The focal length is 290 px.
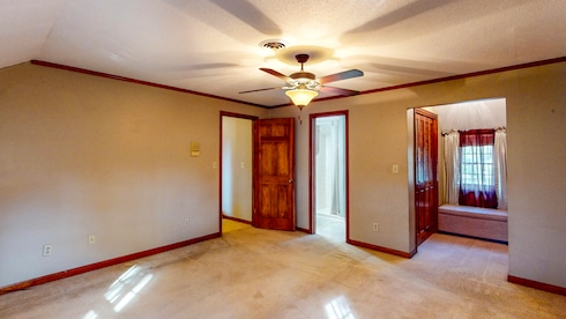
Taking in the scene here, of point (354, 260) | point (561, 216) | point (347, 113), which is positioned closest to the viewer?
point (561, 216)

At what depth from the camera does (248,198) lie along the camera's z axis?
5880mm

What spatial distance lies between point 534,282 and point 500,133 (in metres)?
3.06

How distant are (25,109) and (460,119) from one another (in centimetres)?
679

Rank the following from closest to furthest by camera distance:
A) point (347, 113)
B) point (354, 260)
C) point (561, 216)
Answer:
point (561, 216) < point (354, 260) < point (347, 113)

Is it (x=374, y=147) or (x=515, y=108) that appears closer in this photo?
(x=515, y=108)

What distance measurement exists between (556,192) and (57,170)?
17.6 ft

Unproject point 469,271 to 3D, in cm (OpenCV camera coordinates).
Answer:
(225, 135, 372)

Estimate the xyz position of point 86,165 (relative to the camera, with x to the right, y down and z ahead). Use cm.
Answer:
(-238, 7, 338)

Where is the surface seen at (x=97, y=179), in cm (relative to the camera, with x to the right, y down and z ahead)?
(-230, 24, 349)

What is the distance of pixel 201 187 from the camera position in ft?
15.4

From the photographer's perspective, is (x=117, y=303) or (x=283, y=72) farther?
(x=283, y=72)

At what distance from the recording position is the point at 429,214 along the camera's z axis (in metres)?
5.18

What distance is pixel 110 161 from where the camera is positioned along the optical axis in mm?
3595

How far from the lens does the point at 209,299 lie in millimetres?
2844

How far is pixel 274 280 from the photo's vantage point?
3314 millimetres

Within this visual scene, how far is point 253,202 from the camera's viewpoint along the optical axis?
5.71 metres

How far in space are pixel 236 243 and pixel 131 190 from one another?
5.79 feet

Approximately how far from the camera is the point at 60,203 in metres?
3.19

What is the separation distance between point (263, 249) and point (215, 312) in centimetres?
177

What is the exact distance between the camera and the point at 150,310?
263cm

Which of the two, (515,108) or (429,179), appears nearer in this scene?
(515,108)

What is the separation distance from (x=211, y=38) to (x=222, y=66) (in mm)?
775
